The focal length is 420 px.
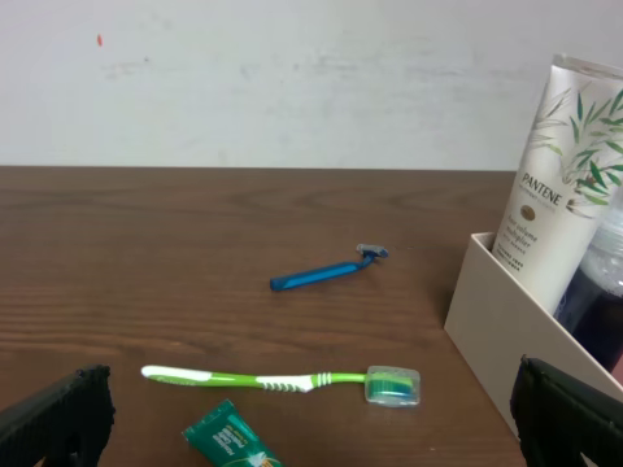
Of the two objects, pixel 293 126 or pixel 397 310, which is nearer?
pixel 397 310

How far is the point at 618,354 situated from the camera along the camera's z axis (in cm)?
27.7

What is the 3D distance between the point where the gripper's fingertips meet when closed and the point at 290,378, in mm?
210

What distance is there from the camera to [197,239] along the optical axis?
44.9cm

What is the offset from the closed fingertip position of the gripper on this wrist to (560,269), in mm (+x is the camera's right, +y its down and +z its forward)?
(148, -13, 153)

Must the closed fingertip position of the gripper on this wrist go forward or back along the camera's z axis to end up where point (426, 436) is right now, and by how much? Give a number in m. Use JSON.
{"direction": "forward", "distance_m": 0.172}

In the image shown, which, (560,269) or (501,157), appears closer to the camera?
(560,269)

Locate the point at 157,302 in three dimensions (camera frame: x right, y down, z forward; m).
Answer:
(-0.133, 0.060, 0.362)

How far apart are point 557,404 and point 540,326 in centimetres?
18.6

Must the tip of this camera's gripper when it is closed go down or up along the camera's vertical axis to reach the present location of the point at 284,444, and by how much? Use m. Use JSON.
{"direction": "down", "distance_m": 0.096}

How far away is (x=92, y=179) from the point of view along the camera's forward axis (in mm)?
560

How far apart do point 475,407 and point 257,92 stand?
17.54 inches

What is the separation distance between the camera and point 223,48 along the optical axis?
52.4 centimetres

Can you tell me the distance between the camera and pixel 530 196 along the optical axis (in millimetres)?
248

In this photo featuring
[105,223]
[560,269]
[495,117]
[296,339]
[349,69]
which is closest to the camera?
[560,269]

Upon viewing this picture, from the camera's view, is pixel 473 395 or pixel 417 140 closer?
pixel 473 395

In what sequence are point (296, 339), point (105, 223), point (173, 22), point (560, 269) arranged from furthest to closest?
point (173, 22), point (105, 223), point (296, 339), point (560, 269)

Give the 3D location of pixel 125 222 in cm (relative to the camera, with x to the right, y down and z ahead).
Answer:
(-21.0, -1.2, 47.1)

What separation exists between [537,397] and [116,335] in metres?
0.322

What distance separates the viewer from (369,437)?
264 mm

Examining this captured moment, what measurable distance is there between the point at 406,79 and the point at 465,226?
0.213 m

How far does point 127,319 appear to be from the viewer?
13.47 inches

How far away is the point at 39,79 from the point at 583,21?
69.8 cm

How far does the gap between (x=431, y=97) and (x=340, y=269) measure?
31.2 cm

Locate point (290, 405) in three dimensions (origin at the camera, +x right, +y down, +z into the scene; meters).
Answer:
(-0.014, 0.115, 0.281)

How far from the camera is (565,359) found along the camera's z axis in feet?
0.723

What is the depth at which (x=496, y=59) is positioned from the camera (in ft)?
1.822
